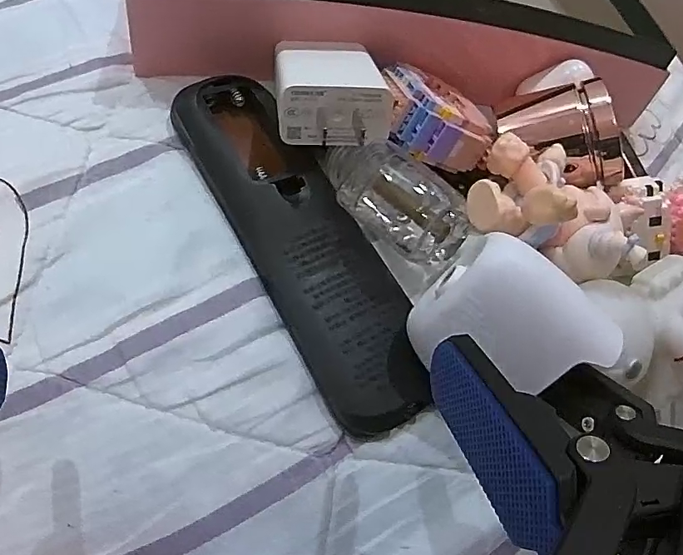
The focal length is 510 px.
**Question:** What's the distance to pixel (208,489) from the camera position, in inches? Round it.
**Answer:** I'd estimate 5 in.

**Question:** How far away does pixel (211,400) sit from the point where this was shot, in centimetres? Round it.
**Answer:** Roughly 15 cm.

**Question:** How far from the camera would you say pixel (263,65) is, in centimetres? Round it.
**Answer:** 20 cm from the camera.

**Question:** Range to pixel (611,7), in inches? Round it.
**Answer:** It's about 10 in away.

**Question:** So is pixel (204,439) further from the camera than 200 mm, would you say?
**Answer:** no

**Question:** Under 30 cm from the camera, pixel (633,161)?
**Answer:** yes

